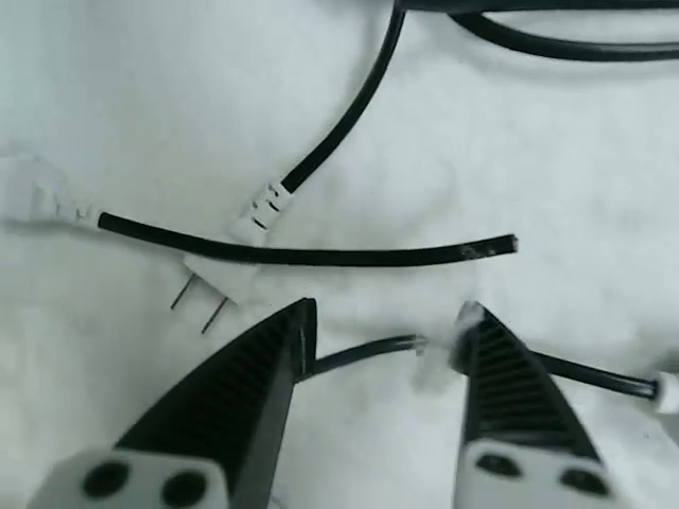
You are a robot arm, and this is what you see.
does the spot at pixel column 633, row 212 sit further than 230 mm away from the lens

No

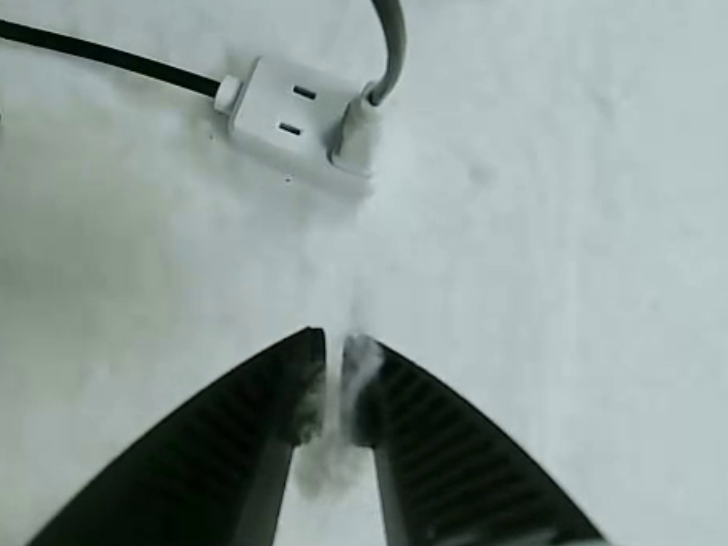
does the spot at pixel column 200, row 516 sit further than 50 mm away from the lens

Yes

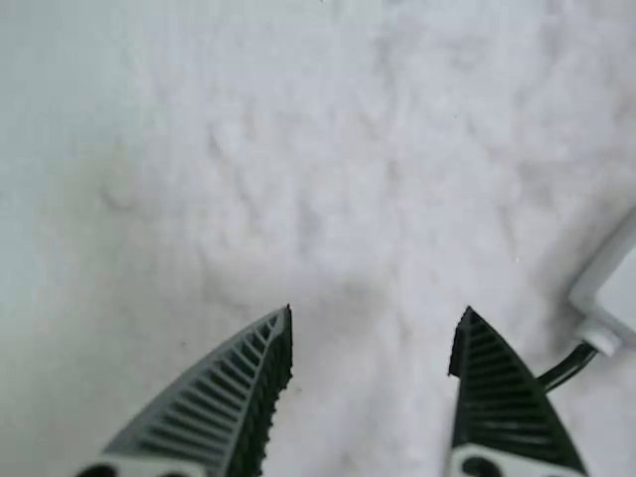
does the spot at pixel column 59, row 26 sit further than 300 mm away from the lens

No

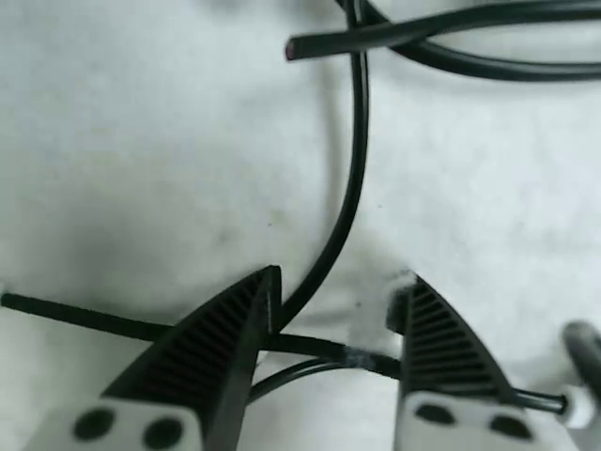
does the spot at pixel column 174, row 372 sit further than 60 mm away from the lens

Yes

